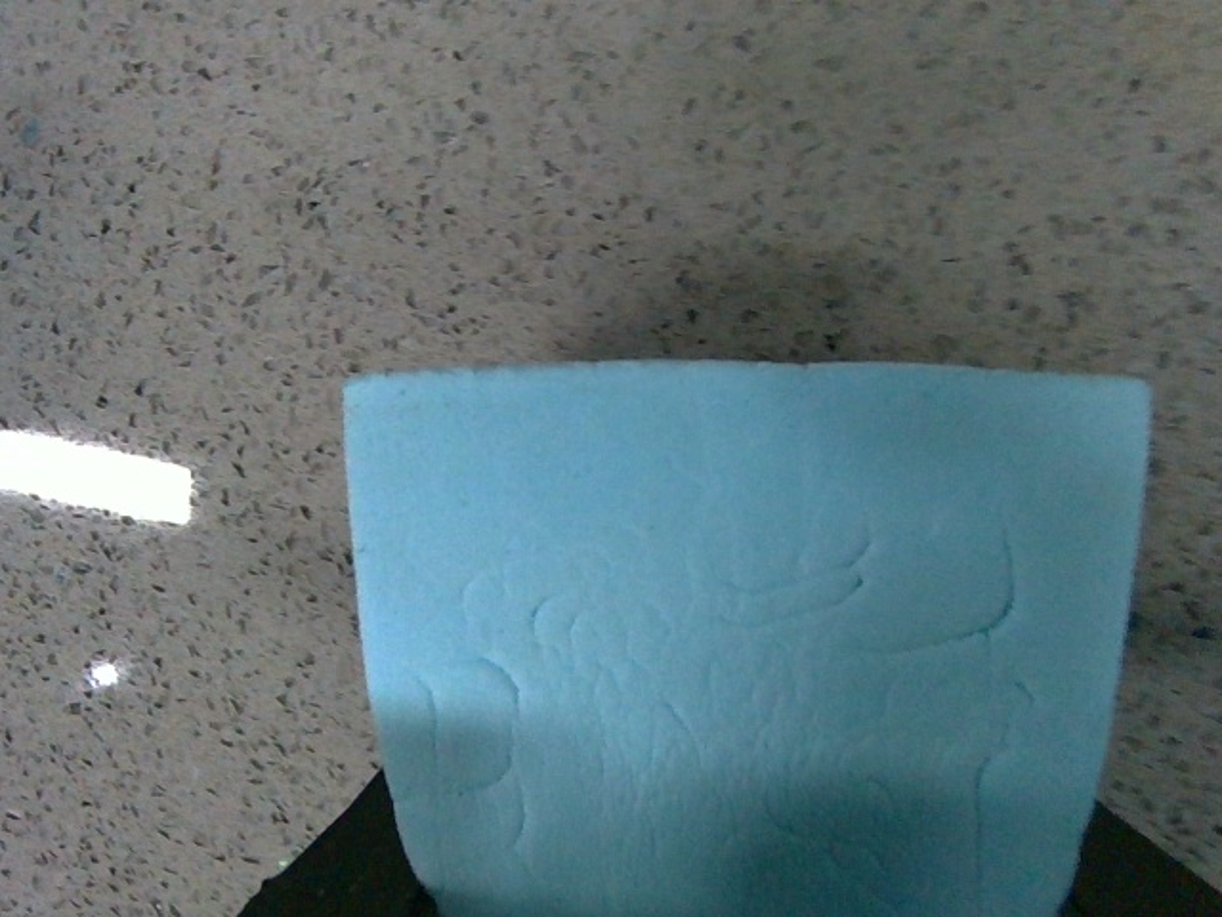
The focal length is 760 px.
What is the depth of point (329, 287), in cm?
13.5
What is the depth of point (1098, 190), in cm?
11.3
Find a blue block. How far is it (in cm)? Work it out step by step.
Pixel: (764, 631)
Edges: (361, 639), (1123, 639)
Apparent size = 1123 - 361 = 762 px
True size: about 5.7 cm
Depth = focal length * true size / apparent size = 760 * 5.7 / 762 = 5.7 cm
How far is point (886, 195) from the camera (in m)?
0.118
